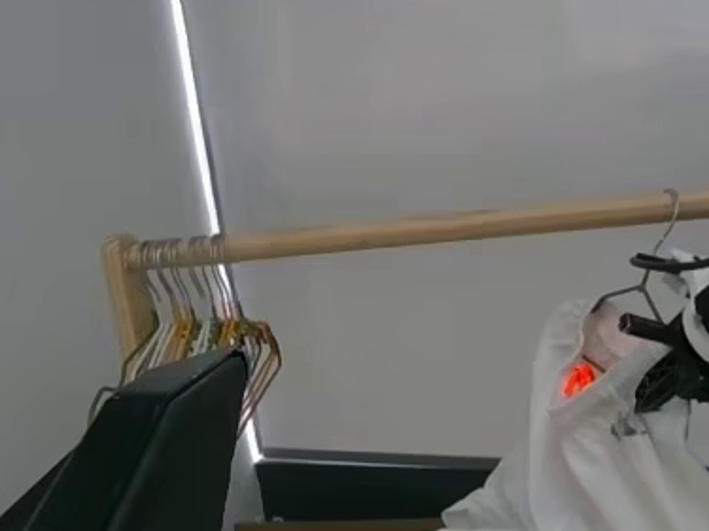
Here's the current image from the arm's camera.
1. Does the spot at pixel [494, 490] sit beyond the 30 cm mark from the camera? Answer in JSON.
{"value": true}
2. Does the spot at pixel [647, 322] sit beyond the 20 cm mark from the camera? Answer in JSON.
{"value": true}
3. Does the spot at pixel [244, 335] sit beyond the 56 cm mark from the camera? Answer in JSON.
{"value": true}
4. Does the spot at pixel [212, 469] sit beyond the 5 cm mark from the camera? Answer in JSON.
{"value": true}
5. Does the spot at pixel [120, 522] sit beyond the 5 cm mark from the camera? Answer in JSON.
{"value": true}
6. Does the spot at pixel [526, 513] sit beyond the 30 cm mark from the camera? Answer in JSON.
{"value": true}
